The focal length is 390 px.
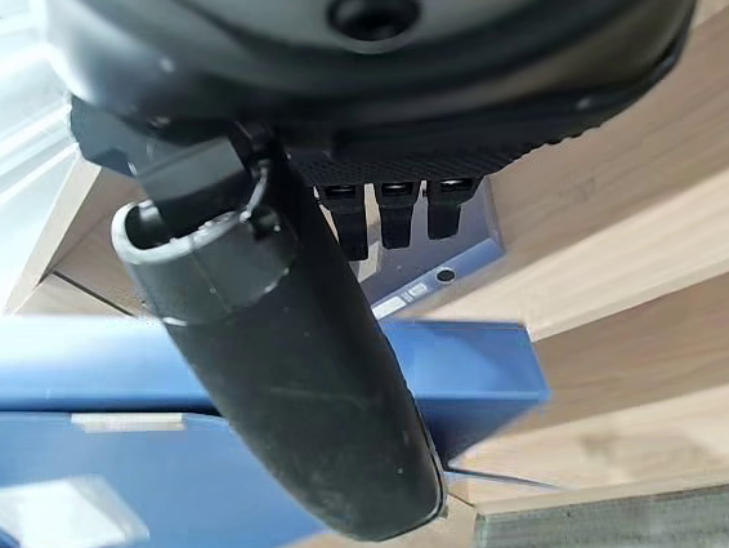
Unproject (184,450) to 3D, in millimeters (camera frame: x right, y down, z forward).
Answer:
(-61, 59, 128)

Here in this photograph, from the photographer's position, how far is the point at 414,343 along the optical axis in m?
0.124

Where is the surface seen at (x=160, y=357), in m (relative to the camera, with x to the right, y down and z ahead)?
(-0.060, 0.025, 0.113)

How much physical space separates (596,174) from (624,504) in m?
0.467

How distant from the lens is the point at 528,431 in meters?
0.675

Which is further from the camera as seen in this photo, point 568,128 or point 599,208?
point 599,208

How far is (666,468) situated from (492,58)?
65.8cm

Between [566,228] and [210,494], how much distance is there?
15.19 inches

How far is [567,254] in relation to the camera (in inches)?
14.99

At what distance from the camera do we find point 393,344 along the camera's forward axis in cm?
12.5

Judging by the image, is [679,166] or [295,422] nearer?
[295,422]

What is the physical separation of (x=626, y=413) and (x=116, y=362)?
0.675m

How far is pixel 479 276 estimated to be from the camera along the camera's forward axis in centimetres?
45.1

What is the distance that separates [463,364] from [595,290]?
0.271 m

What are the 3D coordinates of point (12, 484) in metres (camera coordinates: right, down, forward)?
(-0.136, 0.081, 0.144)

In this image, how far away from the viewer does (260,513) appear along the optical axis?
0.580ft

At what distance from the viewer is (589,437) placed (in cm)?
59.9

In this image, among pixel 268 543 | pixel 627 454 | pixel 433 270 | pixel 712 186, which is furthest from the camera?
pixel 627 454

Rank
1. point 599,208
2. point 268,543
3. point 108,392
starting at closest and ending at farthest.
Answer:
point 108,392
point 268,543
point 599,208

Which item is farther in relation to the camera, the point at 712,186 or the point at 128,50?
the point at 712,186

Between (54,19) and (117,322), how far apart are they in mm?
93

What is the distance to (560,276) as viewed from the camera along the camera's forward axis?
1.214 feet

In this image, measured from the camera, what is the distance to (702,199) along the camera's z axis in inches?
12.50
